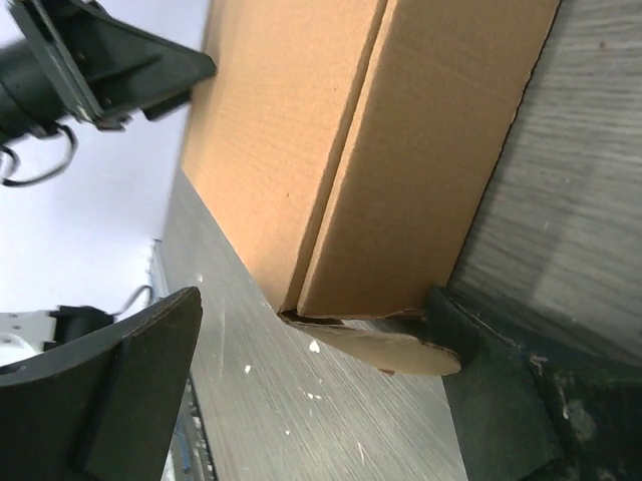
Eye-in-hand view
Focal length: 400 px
> What left-right shift would put the TCP in line with the cardboard at x=351, y=122 (cm)?
1.3 centimetres to the right
> Distance of the cardboard at x=351, y=122 from the lens (cm)?
11.8 centimetres
